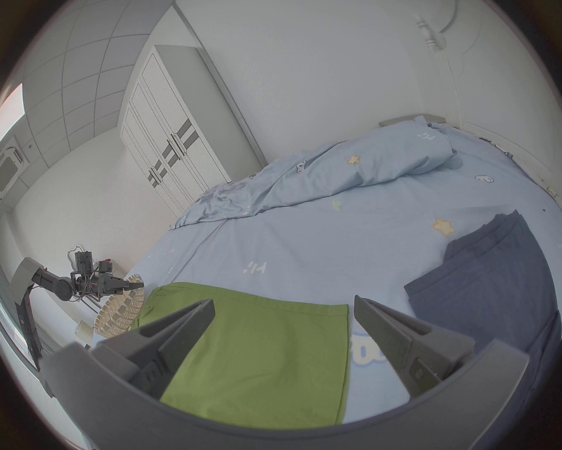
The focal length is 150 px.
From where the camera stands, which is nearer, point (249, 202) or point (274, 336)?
point (274, 336)

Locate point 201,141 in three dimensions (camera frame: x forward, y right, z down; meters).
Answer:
(1.060, -0.642, -0.686)

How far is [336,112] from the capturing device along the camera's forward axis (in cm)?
101.0

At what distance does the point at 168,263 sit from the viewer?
0.532 metres

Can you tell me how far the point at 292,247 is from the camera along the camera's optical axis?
0.291 meters

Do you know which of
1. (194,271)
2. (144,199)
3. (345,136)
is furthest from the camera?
(144,199)

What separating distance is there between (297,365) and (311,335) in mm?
38

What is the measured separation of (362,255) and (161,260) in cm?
82.4

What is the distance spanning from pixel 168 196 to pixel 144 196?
0.781m

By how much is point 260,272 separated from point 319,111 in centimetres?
134.1

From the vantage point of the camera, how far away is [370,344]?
0.116 metres

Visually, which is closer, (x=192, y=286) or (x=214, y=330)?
(x=214, y=330)

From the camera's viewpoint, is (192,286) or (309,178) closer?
(192,286)

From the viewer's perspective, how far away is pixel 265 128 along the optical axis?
1318 millimetres

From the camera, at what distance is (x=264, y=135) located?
4.489 ft

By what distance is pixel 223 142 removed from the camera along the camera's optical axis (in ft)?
3.873

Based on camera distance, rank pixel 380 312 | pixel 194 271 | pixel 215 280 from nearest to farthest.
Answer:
pixel 380 312 < pixel 215 280 < pixel 194 271

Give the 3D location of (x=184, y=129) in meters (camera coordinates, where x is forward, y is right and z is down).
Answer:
(1.017, -0.801, -0.811)

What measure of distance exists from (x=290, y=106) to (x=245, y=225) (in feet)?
4.016

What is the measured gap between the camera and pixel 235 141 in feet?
4.270

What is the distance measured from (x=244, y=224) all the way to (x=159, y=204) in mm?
2382

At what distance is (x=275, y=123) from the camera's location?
4.113 feet

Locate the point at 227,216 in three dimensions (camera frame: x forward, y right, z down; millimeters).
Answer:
(595, -211, -38)
